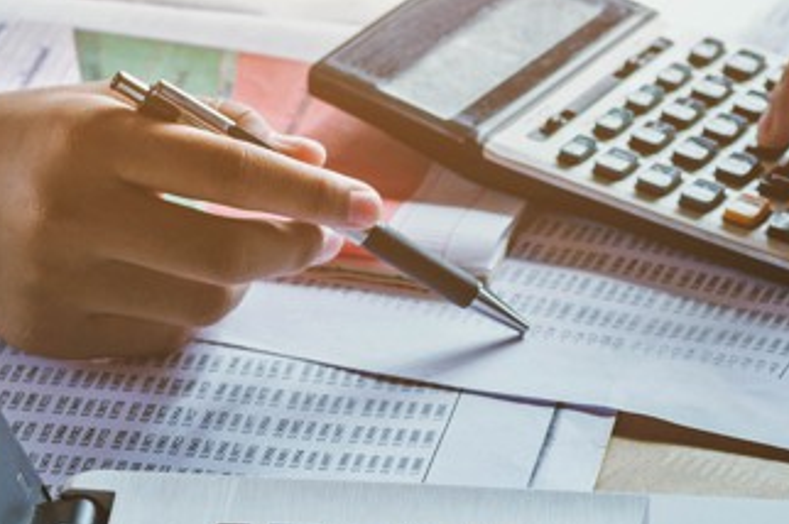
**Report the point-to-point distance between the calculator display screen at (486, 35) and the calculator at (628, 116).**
6.1 centimeters.

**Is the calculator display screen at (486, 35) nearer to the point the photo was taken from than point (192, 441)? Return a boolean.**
False

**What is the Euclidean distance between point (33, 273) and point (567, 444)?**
16.0 centimeters.

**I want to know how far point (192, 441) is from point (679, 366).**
13.3 centimeters.

